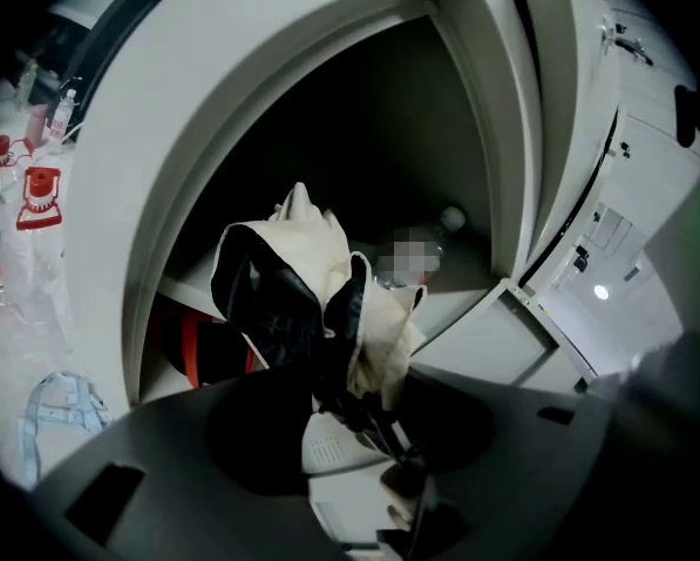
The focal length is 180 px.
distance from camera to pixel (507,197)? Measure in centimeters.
9.3

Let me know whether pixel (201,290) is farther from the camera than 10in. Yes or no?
No

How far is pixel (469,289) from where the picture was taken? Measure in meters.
0.206

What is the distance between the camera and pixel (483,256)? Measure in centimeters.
21.0

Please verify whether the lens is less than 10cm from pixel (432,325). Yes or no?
No

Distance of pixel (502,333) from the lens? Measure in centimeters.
15.9

